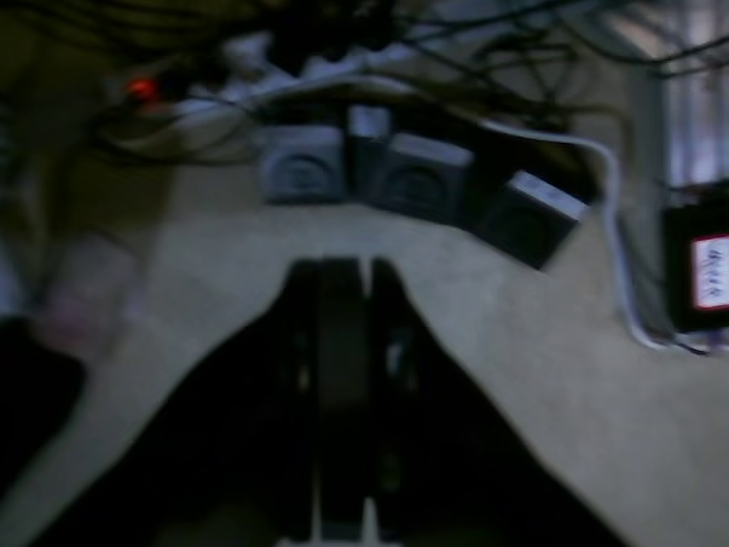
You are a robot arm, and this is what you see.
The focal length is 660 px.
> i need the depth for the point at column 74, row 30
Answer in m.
0.703 m
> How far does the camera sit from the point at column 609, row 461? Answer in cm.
76.8 cm
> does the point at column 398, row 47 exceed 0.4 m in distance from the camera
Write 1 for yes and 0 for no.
1
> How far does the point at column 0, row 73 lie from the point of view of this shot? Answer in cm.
73.1 cm
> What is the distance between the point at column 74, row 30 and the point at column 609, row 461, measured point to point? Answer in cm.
76.2 cm
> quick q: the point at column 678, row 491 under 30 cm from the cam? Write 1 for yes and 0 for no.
0
